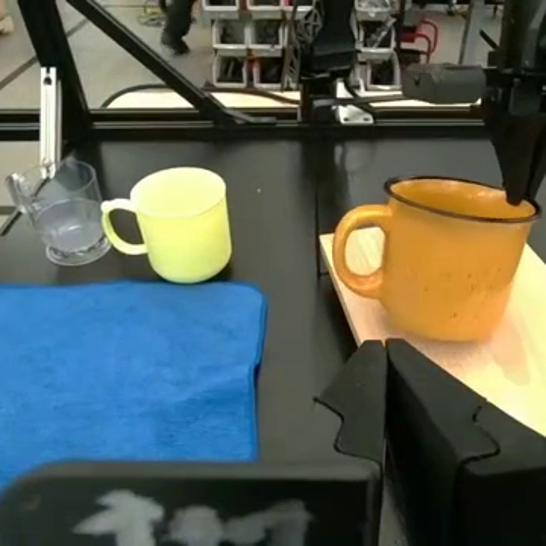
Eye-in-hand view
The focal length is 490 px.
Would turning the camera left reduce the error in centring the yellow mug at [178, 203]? Yes
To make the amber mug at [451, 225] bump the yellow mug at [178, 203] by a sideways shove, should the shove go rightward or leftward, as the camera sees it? Leftward
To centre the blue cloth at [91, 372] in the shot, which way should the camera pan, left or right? Left
